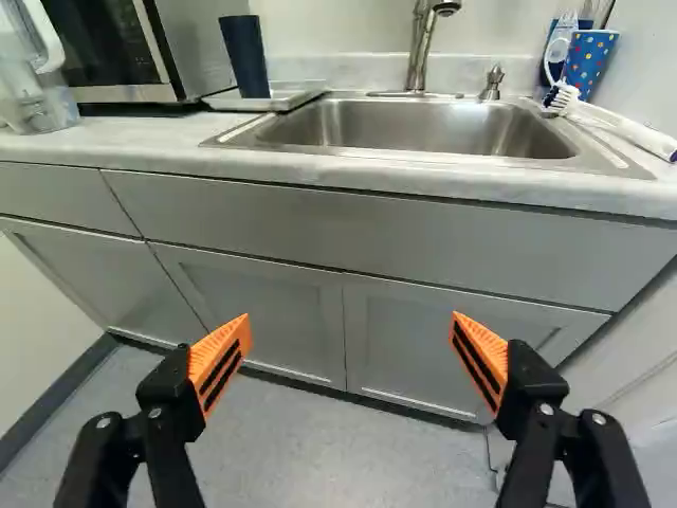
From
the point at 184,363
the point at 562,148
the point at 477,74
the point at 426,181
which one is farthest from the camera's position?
the point at 477,74

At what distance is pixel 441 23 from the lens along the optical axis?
66.7 centimetres

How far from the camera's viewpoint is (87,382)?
951 millimetres

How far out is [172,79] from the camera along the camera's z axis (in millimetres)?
518

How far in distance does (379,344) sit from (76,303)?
3.792 feet

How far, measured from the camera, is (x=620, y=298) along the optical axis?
1.233 ft

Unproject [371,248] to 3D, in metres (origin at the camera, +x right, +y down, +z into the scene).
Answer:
(0.039, -0.027, 0.421)

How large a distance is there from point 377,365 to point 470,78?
85.2 cm

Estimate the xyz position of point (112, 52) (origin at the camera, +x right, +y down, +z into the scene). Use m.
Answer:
(-0.492, -0.444, 0.505)

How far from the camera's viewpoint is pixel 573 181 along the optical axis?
0.965 feet

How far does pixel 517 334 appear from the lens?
48.9 centimetres

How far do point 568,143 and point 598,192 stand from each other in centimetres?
15.7

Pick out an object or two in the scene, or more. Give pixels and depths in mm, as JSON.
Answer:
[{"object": "sink", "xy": [391, 123], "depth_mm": 709}, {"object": "counter", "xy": [115, 143], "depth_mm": 442}, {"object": "dark cup", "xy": [244, 56], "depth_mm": 560}, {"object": "white-handled brush", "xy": [623, 128], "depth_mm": 396}, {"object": "tray", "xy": [285, 101], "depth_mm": 551}]

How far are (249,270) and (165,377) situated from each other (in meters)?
0.451

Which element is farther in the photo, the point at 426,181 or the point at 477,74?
the point at 477,74

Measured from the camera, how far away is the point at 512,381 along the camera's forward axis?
11.2 cm

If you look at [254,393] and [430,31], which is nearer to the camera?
[430,31]

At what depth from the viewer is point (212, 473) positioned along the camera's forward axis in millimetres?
760
